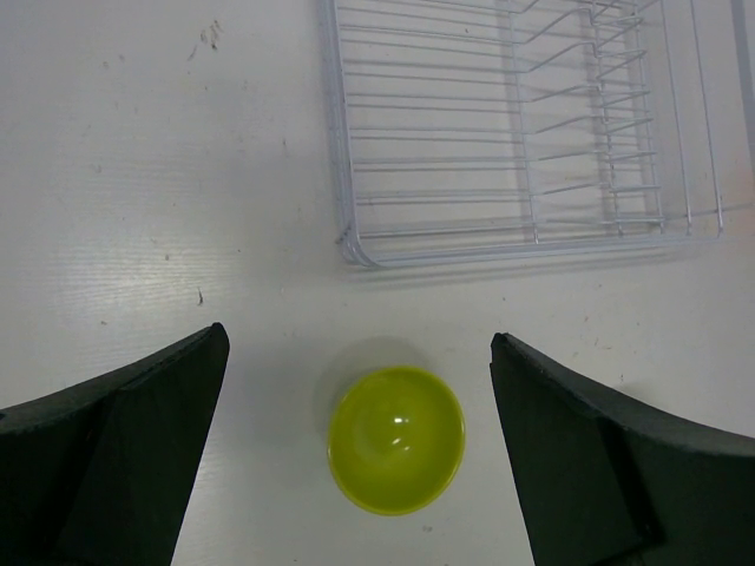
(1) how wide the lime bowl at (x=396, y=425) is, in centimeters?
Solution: 11.0 centimeters.
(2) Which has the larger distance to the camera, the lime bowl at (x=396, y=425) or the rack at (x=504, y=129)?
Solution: The rack.
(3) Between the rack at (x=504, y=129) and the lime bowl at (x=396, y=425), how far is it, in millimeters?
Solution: 308 millimeters.
